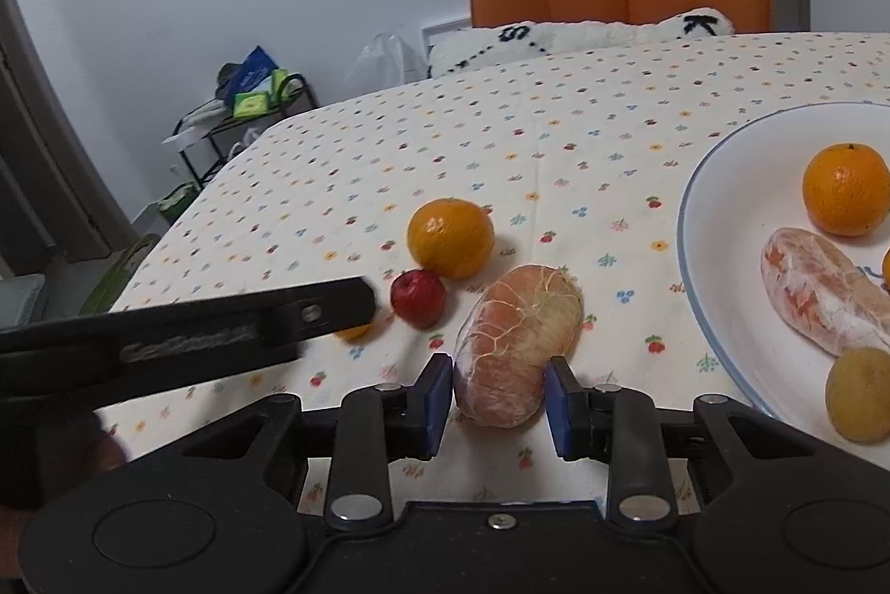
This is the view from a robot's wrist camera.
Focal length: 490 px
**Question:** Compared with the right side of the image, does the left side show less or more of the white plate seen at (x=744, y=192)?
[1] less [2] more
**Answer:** 1

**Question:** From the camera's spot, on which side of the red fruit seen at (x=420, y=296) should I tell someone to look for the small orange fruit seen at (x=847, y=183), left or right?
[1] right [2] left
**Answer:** 1

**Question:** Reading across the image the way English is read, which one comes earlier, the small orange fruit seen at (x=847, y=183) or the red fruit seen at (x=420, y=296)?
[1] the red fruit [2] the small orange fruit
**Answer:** 1

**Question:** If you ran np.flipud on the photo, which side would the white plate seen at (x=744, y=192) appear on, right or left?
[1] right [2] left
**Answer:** 1

